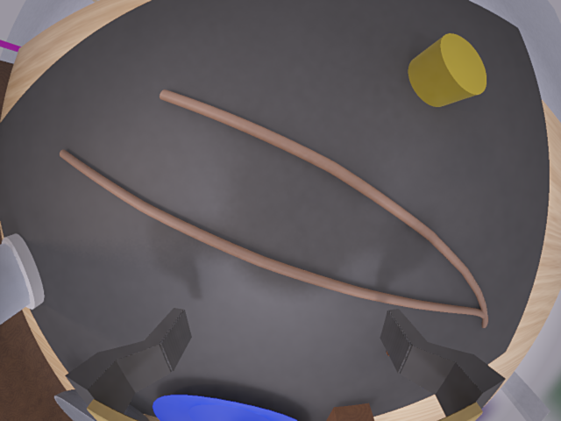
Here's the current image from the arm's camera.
Prompt: How far away does the cylinder @ (447, 72) sit from the point where this was shot?
a: 7 centimetres b: 11 centimetres c: 4 centimetres d: 18 centimetres
Response: a: 7 centimetres

Prompt: distance camera the surface at (224, 184)
a: 11 centimetres b: 24 centimetres
Response: a: 11 centimetres

Prompt: I need to know which of the surface at (344, 69) and the surface at (152, 285) is farther from the camera.
a: the surface at (152, 285) b: the surface at (344, 69)
Response: a: the surface at (152, 285)

Prompt: How far is the surface at (206, 10) from me, looking through this camera?
a: 6 centimetres b: 9 centimetres c: 4 centimetres d: 3 centimetres
Response: b: 9 centimetres

Prompt: Say the depth of the surface at (155, 14).
a: 5 centimetres b: 9 centimetres
Response: b: 9 centimetres

Prompt: how far away is the surface at (277, 304) from the camera in this shot
a: 13 centimetres b: 24 centimetres c: 4 centimetres d: 7 centimetres
Response: a: 13 centimetres

